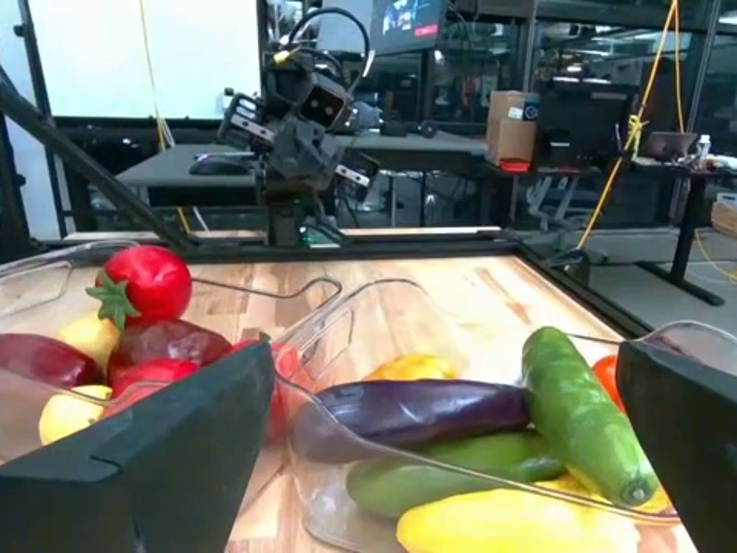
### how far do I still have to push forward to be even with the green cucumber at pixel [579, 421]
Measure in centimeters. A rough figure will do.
9 centimeters.

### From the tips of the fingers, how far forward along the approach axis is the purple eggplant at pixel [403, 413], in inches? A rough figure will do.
5 inches forward.

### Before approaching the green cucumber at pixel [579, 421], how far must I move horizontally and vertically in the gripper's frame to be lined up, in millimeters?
To center the green cucumber at pixel [579, 421] on the tool axis, the gripper moves 68 millimeters to the right and 85 millimeters down.

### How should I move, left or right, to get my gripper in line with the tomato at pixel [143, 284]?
I'm going with left.

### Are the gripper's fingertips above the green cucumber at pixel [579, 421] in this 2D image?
Yes.

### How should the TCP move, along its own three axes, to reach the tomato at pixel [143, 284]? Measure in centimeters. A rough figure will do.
The TCP reaches the tomato at pixel [143, 284] after a tool-frame translation of 21 centimeters to the left, 8 centimeters down and 26 centimeters forward.

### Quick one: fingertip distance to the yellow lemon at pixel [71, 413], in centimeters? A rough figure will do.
About 29 centimeters straight-line.

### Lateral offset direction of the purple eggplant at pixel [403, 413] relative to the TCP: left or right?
Left, that's it.

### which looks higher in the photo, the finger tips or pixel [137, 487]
The finger tips are higher in the photo.

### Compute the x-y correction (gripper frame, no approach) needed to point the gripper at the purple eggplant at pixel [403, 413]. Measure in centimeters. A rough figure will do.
Move the gripper 1 centimeter to the left and 11 centimeters down.

